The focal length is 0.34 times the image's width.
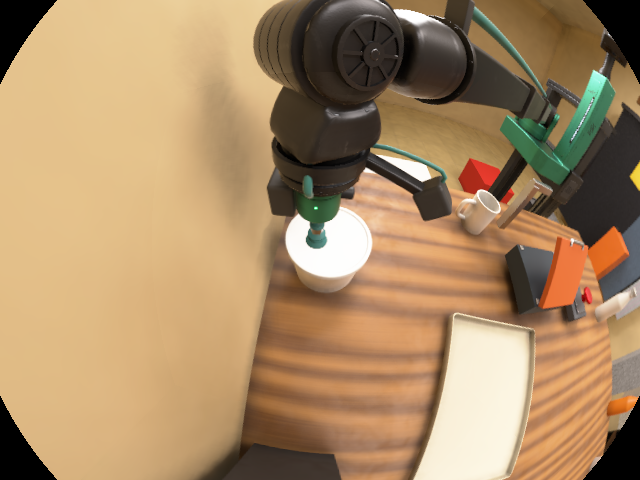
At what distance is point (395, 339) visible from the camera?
30.7 cm

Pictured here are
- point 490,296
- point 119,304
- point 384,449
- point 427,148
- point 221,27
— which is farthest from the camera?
point 427,148

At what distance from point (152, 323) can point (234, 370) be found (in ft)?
0.533

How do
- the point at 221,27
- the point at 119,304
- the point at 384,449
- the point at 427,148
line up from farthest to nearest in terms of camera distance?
the point at 427,148 > the point at 384,449 > the point at 221,27 > the point at 119,304

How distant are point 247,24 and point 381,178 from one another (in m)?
0.466

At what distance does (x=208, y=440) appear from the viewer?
0.122 m

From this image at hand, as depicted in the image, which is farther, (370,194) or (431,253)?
(370,194)

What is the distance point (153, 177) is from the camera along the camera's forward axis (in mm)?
82

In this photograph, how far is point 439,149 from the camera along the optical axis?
6.991ft

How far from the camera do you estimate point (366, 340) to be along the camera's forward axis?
30.7 centimetres

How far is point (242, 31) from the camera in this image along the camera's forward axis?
0.111 metres

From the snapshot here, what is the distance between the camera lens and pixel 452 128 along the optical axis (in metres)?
2.611

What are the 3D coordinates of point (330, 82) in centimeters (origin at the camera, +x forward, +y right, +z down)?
(7.5, 0.4, -6.7)

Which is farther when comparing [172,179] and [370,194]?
[370,194]

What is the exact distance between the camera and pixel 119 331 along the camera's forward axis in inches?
2.42

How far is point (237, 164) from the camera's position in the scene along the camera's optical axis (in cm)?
17.9

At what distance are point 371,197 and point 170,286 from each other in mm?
446

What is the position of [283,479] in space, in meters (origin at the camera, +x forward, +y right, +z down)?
(0.119, -0.038, 0.250)

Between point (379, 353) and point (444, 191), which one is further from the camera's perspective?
point (379, 353)

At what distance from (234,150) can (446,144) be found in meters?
2.918

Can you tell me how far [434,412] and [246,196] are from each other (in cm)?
40.6

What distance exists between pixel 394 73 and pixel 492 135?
462.4 centimetres

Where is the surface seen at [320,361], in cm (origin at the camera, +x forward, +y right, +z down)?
(28.7, 0.1, 18.2)
